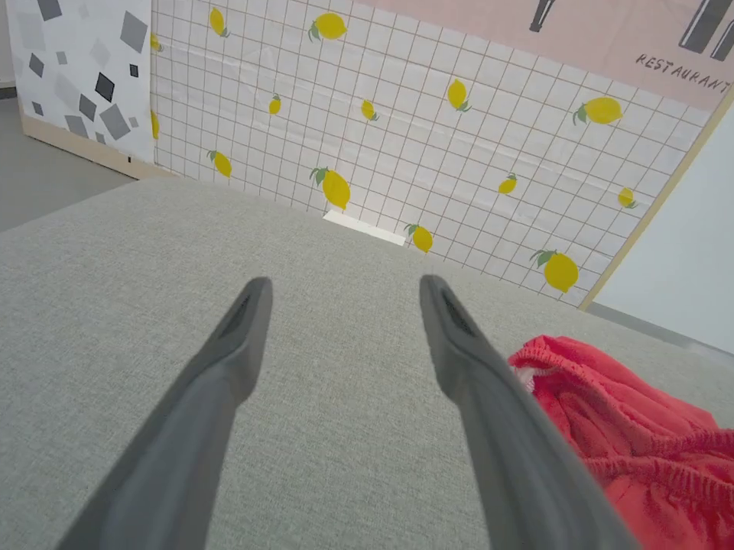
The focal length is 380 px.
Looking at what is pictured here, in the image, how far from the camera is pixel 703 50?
64.4 cm

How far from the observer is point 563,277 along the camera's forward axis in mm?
880

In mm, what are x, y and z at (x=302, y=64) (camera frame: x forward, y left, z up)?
(783, 139, 454)

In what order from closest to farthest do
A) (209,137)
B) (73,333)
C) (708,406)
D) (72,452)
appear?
(72,452) < (73,333) < (708,406) < (209,137)

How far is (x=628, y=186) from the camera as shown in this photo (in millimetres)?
766

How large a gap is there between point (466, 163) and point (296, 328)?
0.656 m

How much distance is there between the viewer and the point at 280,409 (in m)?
0.223

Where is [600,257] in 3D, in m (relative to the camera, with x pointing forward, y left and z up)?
(0.841, -0.491, 0.039)

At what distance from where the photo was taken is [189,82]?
84.9 cm

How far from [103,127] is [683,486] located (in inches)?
50.14

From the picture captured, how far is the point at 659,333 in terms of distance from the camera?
106.1 centimetres

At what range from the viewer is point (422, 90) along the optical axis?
76.3cm

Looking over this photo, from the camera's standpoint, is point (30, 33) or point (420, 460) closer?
point (420, 460)

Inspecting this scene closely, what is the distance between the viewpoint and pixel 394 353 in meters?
0.287

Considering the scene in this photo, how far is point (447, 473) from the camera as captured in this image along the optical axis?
22.2 cm

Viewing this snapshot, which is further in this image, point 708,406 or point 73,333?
point 708,406

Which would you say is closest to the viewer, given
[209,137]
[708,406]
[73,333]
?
[73,333]

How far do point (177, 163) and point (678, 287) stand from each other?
4.374 ft

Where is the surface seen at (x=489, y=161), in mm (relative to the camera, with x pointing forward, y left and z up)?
(801, -251, 237)

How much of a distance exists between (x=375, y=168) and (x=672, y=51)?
55.9 cm

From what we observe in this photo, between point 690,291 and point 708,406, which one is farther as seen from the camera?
point 690,291

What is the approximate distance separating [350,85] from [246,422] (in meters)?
0.754

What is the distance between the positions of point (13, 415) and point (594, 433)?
347mm
